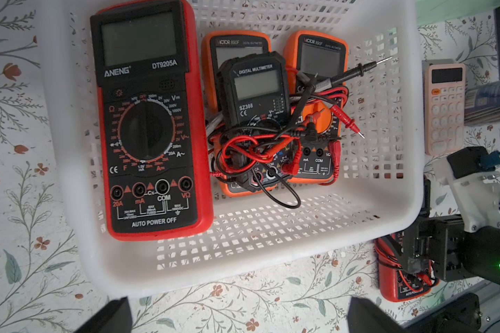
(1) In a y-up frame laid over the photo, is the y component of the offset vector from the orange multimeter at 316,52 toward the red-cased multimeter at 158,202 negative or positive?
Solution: Negative
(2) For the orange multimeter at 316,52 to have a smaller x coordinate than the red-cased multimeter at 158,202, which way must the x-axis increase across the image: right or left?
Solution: Left
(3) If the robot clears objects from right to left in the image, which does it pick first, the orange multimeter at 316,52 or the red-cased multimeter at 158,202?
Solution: The orange multimeter
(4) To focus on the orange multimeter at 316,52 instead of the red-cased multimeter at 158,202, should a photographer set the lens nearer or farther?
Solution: Farther
